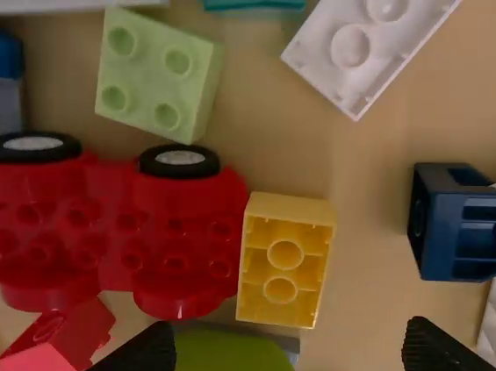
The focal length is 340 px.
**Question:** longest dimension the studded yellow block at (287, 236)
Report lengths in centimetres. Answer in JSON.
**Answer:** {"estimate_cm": 5.1}

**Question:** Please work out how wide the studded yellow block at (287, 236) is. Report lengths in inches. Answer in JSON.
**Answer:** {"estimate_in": 1.2}

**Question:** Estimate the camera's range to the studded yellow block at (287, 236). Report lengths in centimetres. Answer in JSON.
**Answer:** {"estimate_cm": 12.0}

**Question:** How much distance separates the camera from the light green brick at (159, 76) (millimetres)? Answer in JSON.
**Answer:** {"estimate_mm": 101}

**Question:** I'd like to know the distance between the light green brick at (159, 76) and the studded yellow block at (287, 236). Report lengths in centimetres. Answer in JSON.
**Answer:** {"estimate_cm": 6.5}

